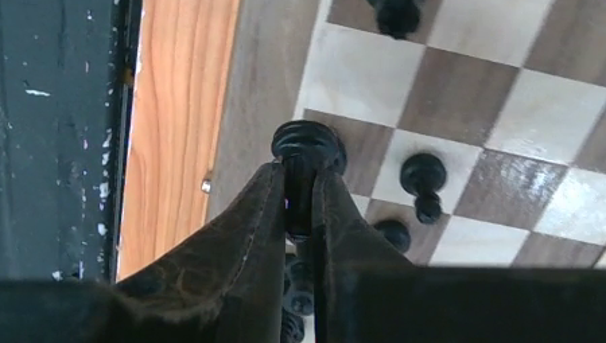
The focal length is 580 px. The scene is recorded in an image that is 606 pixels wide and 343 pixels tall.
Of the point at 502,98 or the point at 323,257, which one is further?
the point at 502,98

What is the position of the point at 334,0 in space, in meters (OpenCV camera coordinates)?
(0.009, -0.048, 0.160)

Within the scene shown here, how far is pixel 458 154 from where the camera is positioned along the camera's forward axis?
189mm

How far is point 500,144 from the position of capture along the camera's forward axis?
185 millimetres

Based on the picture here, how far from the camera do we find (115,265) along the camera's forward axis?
279 mm

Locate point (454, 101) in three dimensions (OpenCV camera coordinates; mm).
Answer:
(47, -22, 177)

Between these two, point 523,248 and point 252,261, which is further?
point 523,248

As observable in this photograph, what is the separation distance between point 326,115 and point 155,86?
6.9 centimetres

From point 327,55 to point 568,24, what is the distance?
70mm

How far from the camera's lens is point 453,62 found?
16.8 cm

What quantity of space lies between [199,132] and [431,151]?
0.089 metres

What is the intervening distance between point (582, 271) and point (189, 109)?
195 mm

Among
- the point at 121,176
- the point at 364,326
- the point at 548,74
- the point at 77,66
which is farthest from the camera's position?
the point at 121,176

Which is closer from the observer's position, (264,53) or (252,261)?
(252,261)

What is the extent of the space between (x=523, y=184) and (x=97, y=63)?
0.511 ft

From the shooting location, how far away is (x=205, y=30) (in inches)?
7.73

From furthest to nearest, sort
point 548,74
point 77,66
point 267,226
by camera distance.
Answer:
point 77,66, point 548,74, point 267,226

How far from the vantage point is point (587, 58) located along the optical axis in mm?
163

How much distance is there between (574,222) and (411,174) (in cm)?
6.4

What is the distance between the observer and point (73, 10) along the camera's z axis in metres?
0.196

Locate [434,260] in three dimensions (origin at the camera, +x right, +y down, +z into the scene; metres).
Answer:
(0.049, 0.033, 0.220)

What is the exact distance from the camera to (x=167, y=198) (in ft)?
0.813

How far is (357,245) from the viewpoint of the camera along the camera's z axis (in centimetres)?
9.3
